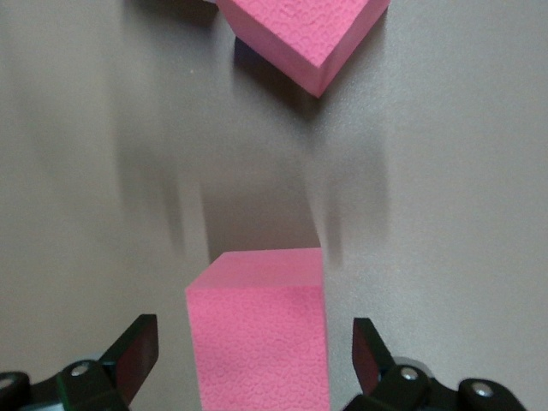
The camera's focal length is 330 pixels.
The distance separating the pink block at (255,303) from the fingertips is 0.03 m.
